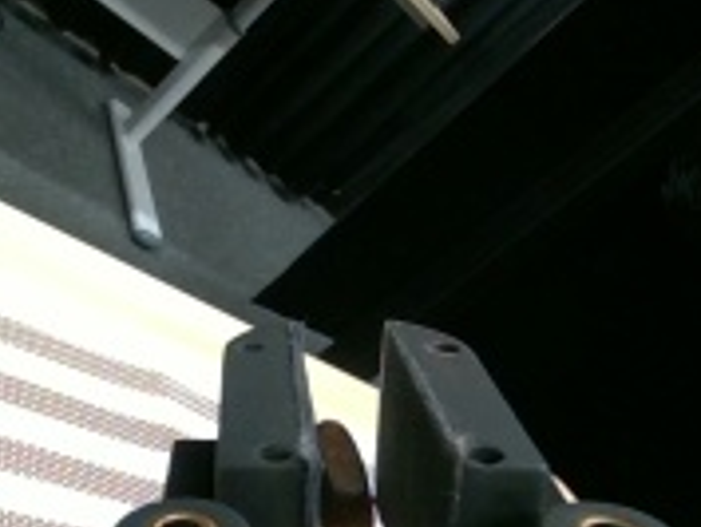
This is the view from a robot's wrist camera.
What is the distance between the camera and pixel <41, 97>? Roughly 1.917 m.
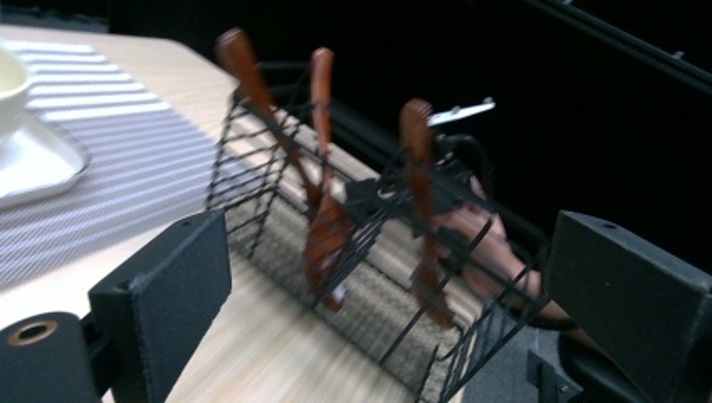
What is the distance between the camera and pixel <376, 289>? Roughly 0.323 m.
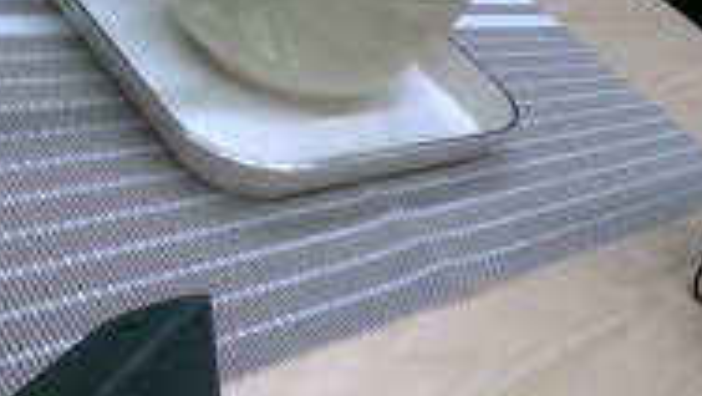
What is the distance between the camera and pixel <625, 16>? Roughly 0.543 m.
